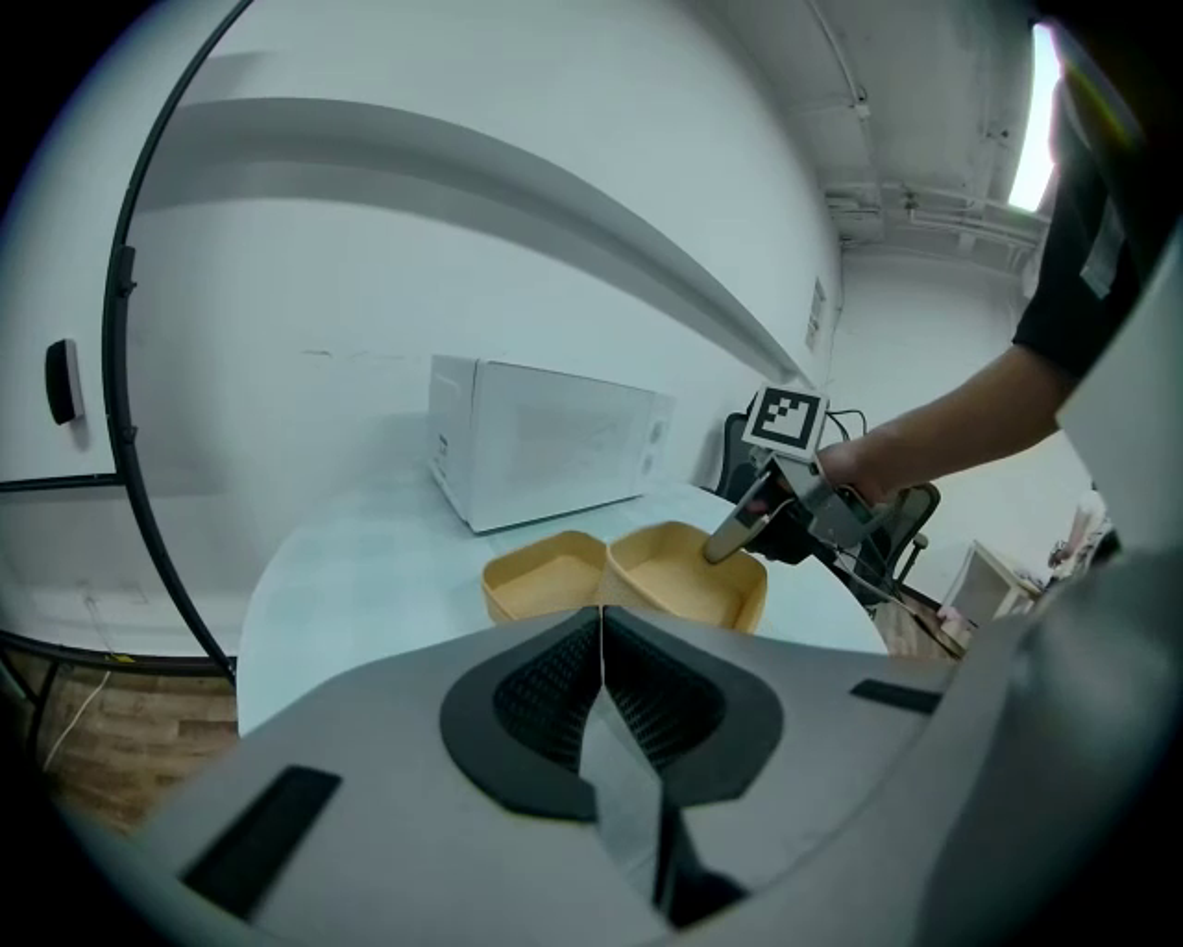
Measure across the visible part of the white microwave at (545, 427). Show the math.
Physical span ≈ 23.2 cm
Opposite edges: (530, 518), (555, 372)
Apparent span = √((555 - 530)² + (518 - 372)²) = 148 px
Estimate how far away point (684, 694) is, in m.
0.062
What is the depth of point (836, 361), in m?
2.169
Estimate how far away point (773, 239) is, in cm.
104.3
